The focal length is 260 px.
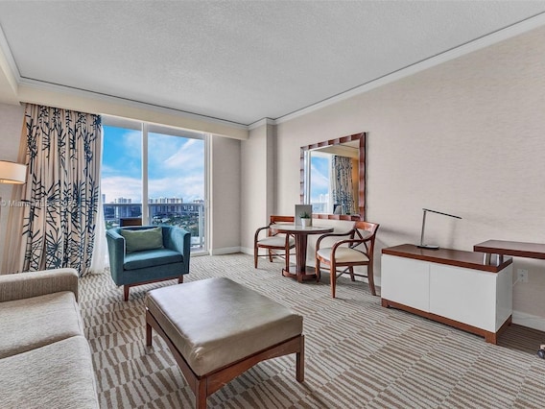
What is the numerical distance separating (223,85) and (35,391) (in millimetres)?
3521

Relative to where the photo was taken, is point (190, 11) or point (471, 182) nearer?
point (190, 11)

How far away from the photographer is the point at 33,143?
3419 millimetres

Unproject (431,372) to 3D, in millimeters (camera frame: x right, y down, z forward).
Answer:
(1029, 1098, 1739)

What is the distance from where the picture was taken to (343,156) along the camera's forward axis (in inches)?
156

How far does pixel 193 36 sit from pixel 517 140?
10.4 feet

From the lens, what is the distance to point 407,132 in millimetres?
3199

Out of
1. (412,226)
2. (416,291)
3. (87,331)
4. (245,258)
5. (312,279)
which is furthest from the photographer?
(245,258)

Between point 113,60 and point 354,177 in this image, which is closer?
point 113,60

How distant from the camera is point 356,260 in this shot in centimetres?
307

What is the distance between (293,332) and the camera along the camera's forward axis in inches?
61.5

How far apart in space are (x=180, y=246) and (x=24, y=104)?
9.55 ft

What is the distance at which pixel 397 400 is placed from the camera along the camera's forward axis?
149 cm

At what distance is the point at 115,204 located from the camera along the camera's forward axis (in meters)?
4.29

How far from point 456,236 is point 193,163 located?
4456mm

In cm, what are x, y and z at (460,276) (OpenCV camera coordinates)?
(159, 62, 228)

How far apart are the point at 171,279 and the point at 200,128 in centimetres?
277

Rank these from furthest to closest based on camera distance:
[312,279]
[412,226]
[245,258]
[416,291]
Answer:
[245,258] > [312,279] > [412,226] > [416,291]

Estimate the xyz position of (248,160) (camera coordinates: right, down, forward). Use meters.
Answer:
(-0.51, -0.92, 5.45)

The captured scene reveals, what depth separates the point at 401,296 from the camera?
2.64m

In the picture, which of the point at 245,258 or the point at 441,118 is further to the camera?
the point at 245,258

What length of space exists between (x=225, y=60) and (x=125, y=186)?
283cm

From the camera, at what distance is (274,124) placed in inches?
199
